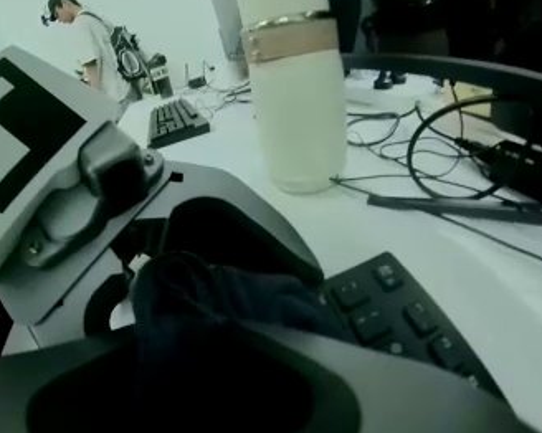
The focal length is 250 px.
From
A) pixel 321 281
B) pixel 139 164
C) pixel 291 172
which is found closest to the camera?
pixel 139 164

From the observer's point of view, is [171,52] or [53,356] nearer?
[53,356]

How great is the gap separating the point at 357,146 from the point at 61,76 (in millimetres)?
309

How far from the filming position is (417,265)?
16.5 centimetres

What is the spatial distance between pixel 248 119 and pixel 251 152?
0.556 ft

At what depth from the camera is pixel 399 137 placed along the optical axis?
31.0cm

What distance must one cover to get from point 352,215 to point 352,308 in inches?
4.02

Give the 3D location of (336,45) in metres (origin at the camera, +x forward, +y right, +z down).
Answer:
(0.175, 0.058, -0.131)

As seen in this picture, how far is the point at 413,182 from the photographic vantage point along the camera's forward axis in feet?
0.767

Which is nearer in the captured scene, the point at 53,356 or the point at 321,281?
the point at 53,356

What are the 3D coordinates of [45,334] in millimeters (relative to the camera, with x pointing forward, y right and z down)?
(65, -83, 49)

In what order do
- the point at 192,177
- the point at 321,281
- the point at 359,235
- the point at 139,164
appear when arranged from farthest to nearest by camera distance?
the point at 359,235 → the point at 321,281 → the point at 192,177 → the point at 139,164

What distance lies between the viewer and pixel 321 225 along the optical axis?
0.689 feet

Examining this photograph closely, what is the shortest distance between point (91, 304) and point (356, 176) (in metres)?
0.252

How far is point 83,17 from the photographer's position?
3.495ft

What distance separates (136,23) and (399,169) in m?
1.851

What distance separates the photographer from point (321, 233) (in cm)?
20.3

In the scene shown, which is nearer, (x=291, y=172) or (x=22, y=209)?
(x=22, y=209)

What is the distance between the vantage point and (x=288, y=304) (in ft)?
0.422

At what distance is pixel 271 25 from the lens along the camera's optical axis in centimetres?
15.8

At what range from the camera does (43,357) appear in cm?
4.9

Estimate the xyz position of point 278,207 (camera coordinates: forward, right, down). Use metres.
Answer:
(0.238, 0.007, -0.008)

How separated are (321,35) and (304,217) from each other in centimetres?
14.5
